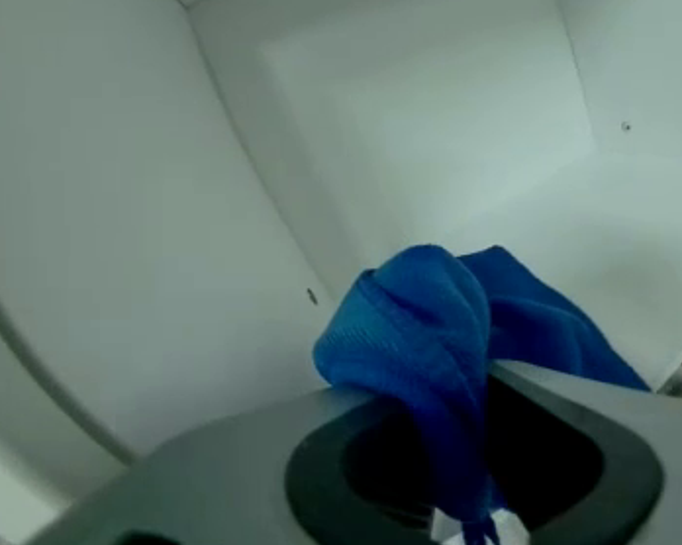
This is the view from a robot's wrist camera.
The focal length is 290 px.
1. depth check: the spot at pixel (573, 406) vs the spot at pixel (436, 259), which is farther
spot at pixel (436, 259)
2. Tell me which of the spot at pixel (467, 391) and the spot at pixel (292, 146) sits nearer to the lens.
spot at pixel (467, 391)
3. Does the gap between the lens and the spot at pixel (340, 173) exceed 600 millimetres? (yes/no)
No.
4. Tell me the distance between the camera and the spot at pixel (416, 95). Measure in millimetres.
250
